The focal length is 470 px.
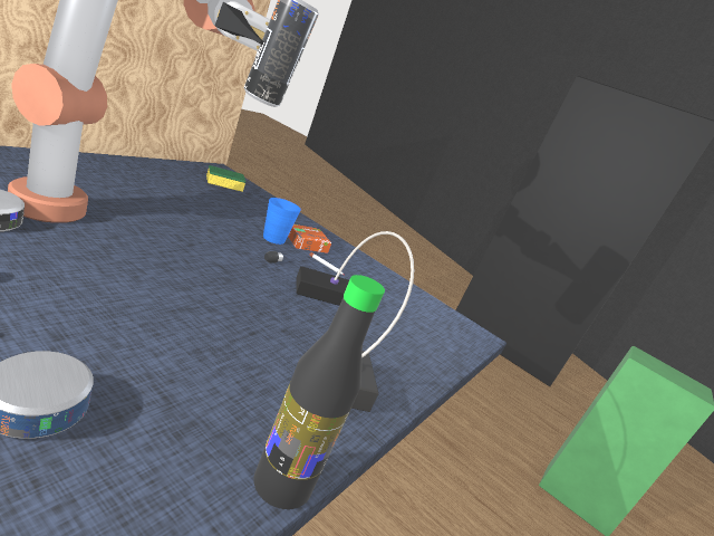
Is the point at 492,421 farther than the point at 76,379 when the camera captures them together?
Yes

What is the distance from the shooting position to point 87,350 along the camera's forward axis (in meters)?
0.529

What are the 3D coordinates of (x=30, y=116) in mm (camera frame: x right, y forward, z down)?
(-471, 680, -218)

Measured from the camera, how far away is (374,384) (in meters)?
0.610

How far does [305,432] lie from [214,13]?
2.114ft

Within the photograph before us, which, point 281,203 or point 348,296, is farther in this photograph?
point 281,203

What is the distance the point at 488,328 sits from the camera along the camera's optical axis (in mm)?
2459

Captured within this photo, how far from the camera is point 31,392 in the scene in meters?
0.411

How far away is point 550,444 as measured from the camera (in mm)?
1869

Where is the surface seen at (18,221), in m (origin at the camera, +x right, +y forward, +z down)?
(-0.494, 0.687, -0.068)

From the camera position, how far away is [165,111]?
1.165 metres

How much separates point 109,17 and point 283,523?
0.691 metres

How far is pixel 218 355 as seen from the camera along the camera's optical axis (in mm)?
603

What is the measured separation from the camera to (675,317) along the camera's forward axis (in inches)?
94.99

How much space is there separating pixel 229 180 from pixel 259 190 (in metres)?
0.109

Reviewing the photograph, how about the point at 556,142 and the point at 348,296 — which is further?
the point at 556,142

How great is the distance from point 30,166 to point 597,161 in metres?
2.103

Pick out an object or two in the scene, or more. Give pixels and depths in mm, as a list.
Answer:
- box [309,239]: 1019 mm
- cup [279,220]: 970 mm
- sponge [225,178]: 1192 mm
- can [280,50]: 601 mm
